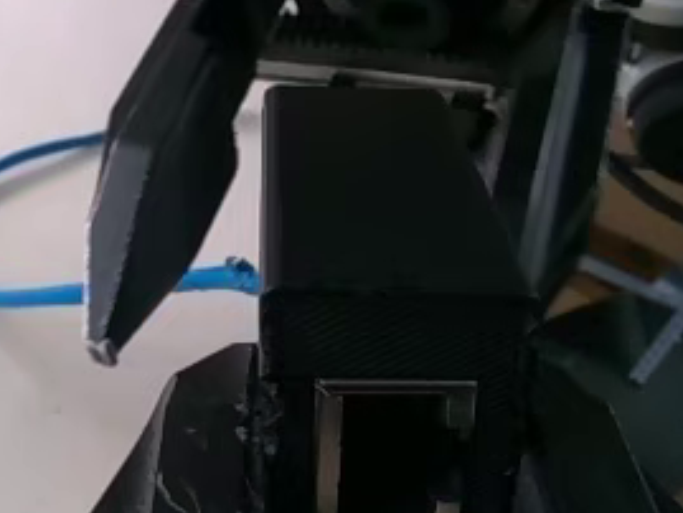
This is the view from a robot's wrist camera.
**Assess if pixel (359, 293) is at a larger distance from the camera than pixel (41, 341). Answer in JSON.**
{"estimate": false}

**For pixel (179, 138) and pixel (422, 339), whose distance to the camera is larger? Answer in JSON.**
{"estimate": "pixel (179, 138)"}

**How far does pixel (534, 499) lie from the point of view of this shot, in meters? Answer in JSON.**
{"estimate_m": 0.075}

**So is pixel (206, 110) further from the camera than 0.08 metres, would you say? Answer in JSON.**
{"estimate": true}

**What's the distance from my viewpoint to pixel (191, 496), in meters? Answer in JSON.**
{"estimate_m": 0.069}

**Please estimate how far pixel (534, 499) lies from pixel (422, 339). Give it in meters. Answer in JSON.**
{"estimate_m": 0.014}

